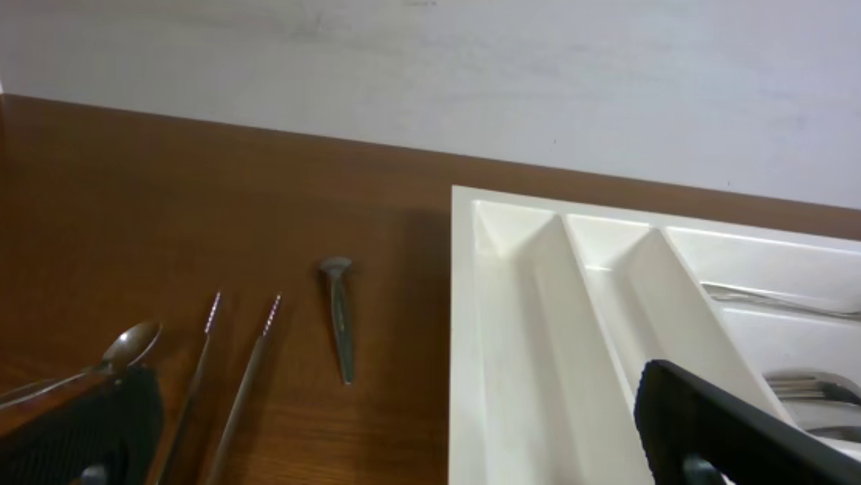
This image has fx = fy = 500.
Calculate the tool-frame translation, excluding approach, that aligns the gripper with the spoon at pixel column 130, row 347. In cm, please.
left 16.5 / down 13.5
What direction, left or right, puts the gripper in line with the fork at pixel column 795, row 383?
right
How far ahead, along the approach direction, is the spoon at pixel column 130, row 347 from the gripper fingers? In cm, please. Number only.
16.5
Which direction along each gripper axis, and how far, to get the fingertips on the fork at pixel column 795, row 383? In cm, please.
right 26.5 / down 17.9 / forward 18.0
